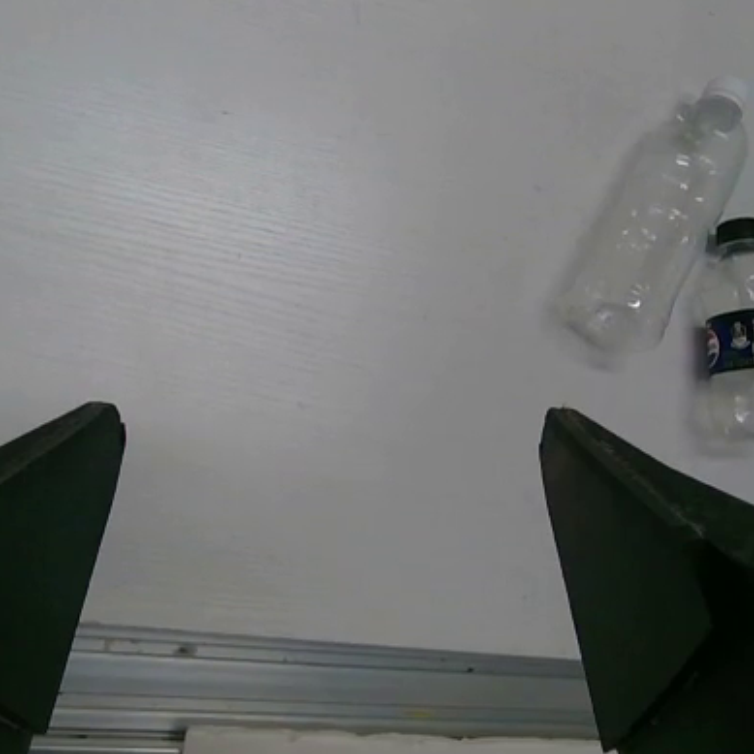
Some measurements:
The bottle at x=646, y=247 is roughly 0.062 meters across.
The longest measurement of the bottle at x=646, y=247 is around 0.212 meters.
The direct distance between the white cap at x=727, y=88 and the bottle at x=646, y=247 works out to 0.142 meters.
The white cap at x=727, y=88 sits 0.522 meters from the camera.
